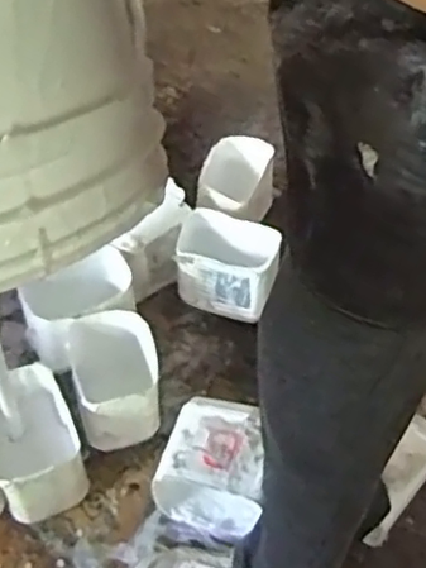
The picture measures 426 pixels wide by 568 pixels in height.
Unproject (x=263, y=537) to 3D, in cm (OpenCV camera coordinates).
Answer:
(5.5, 26.7, 82.2)

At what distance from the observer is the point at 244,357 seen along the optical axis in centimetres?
120.7

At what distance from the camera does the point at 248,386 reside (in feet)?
3.829

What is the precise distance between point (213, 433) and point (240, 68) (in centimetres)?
85.7

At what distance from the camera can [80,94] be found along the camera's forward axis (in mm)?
458

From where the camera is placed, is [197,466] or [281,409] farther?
[197,466]

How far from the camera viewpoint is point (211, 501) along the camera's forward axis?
104.7 cm

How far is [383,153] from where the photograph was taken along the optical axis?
1.573 feet

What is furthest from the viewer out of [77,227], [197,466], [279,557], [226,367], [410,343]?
[226,367]

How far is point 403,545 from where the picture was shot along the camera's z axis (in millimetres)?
1031

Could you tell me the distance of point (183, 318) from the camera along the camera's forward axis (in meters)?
1.253

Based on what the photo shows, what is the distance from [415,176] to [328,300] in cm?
12.3

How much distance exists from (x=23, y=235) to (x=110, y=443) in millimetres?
683

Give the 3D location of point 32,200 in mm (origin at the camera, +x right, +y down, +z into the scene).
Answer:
(-100, -47, 442)

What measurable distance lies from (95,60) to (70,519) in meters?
0.740

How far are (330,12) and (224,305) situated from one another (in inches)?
27.60

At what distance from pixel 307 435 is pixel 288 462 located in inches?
1.96

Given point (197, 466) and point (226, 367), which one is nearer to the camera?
point (197, 466)

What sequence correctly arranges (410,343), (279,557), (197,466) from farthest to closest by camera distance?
1. (197,466)
2. (279,557)
3. (410,343)

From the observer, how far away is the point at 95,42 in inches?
18.33

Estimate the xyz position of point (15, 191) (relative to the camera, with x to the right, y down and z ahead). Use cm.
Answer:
(-10.7, -5.1, 43.5)

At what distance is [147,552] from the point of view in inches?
39.93
